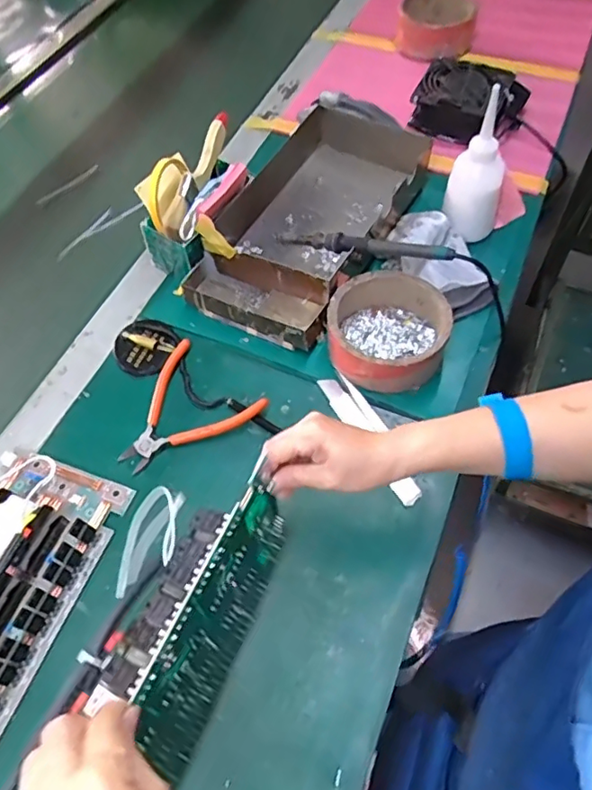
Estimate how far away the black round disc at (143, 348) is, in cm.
62.3
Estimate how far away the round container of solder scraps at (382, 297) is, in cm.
59.2
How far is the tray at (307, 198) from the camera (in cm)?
68.2
